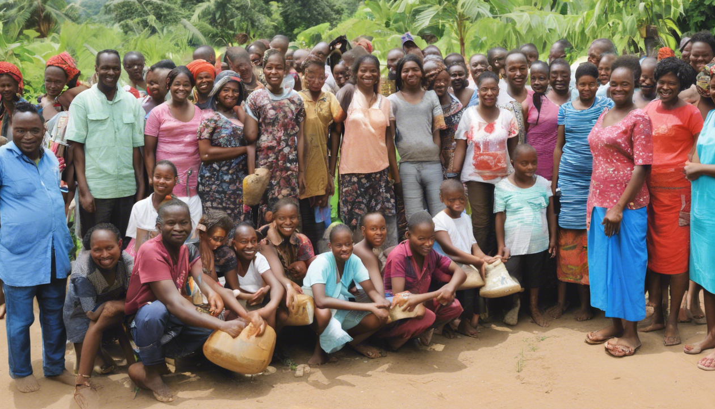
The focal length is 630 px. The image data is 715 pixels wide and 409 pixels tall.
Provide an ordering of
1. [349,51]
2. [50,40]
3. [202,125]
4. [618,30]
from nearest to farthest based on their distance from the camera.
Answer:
1. [202,125]
2. [349,51]
3. [618,30]
4. [50,40]

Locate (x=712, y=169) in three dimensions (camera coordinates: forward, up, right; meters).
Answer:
(4.07, 0.23, 2.32)

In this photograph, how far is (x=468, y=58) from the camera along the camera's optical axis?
13295 millimetres

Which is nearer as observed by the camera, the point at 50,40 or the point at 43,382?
the point at 43,382

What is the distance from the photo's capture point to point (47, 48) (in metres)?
15.6

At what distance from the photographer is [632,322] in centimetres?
450

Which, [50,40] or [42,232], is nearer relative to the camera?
[42,232]

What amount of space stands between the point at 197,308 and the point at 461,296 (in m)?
2.16

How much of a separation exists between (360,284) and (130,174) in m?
2.01

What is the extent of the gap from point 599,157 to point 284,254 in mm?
2428

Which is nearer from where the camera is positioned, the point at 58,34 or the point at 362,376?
the point at 362,376

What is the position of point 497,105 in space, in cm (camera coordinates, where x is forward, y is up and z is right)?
(539, 85, 120)

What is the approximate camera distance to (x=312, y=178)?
5.35 meters

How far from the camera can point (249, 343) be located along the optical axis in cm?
391

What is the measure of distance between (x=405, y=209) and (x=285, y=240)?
123 centimetres

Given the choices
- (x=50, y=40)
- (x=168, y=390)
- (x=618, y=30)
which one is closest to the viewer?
(x=168, y=390)

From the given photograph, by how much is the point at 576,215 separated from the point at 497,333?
3.80 feet

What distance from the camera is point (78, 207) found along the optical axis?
5063 mm

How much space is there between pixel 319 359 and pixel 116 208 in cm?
200

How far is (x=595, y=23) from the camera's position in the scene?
9877mm

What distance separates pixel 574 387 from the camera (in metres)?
4.02

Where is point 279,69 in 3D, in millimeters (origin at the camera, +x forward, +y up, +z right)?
(5023, 1080, -627)

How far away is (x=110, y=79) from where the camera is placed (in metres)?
4.86
